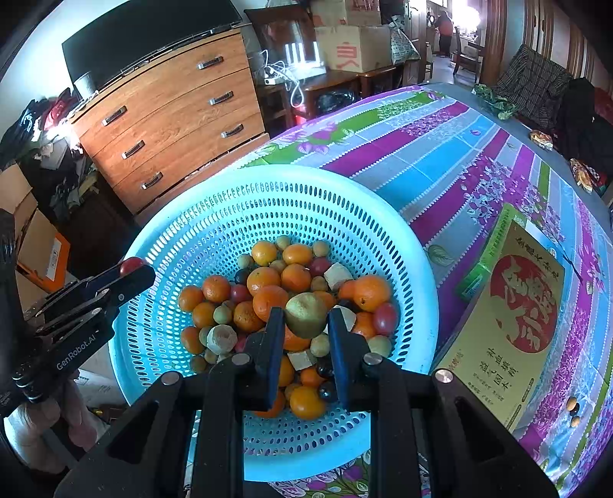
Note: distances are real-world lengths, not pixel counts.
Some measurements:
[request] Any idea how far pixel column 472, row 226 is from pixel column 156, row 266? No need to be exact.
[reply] around 50 centimeters
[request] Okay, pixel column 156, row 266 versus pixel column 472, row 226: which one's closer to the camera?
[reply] pixel column 156, row 266
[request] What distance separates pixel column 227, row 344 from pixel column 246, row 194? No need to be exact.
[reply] around 19 centimeters
